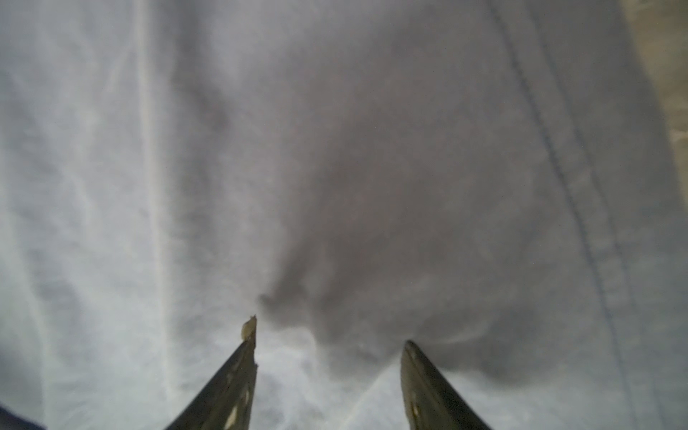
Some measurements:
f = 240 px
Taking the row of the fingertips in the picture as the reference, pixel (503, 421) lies below it.
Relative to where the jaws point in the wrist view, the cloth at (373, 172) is 2.5 inches up.
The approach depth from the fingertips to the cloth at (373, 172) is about 0.6 inches.
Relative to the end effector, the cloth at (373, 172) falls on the right.
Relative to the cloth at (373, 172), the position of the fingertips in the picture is lower.
